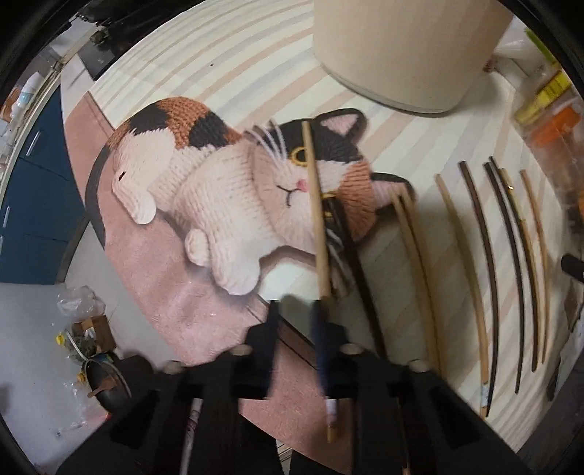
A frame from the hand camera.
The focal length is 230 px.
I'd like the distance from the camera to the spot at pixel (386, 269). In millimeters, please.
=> Roughly 134 mm from the viewpoint.
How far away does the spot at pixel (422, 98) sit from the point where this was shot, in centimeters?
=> It's roughly 12.2 cm from the lens.
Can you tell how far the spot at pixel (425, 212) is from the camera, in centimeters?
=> 13.6 cm, roughly.
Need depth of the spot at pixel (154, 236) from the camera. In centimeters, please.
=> That's 14.3 cm.
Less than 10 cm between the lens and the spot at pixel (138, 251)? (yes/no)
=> no
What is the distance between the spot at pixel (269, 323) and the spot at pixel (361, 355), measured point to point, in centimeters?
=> 4.3 cm or so.
